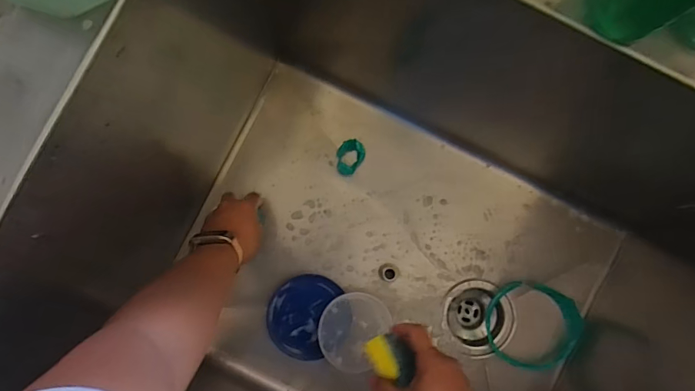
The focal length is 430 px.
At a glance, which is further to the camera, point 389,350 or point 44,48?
point 389,350

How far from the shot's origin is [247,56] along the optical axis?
0.740m

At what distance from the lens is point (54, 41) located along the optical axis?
278mm

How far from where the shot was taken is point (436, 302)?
2.163 ft

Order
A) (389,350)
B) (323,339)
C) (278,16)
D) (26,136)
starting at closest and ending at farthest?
(26,136)
(389,350)
(323,339)
(278,16)

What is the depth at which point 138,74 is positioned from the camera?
0.346 m

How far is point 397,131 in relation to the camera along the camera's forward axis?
2.201ft

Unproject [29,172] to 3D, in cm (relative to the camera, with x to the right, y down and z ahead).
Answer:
(-20.6, -1.5, 27.9)

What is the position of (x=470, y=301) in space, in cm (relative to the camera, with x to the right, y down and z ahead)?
(20.1, 17.3, 70.5)

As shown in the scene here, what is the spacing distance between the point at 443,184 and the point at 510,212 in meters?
0.115

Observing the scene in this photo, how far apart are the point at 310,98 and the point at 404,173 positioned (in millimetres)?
186

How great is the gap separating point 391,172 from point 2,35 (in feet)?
1.609

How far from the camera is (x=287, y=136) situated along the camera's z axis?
0.660 meters

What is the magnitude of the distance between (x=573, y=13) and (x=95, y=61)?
1.221 ft

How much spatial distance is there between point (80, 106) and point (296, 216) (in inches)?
15.16

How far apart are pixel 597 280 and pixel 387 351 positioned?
0.387 metres

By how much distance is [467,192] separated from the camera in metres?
0.663

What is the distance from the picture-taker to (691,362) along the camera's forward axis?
1.889 ft

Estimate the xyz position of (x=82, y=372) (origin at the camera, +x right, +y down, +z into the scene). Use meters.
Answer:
(-0.160, 0.107, 0.260)

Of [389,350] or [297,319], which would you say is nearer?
[389,350]

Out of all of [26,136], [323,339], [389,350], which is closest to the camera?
[26,136]

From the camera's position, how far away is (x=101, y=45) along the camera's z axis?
0.286m
